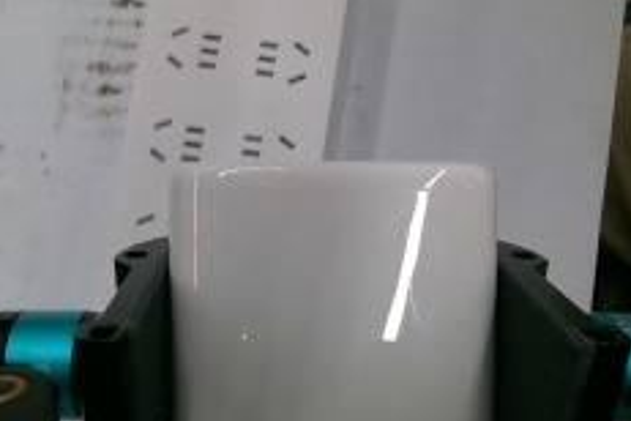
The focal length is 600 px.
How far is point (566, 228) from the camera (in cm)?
27.4
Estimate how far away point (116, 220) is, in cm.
25.2
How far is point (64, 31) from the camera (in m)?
0.291
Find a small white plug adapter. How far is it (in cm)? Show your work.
Position in the image: (331, 255)
Edges: (176, 338), (493, 338)
Size in pixels = 493 − 176 = 317 px
Actual size ≈ 4.0 cm
Distance = focal length × actual size / size in pixels = 600 × 4.0 / 317 = 7.6 cm
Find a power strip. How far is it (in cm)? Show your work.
Position in the image: (247, 6)
Edges: (135, 81), (330, 111)
Size in pixels = √((330 − 135)² + (111 − 81)²) = 197 px
Actual size ≈ 8.5 cm
Distance = focal length × actual size / size in pixels = 600 × 8.5 / 197 = 25.9 cm
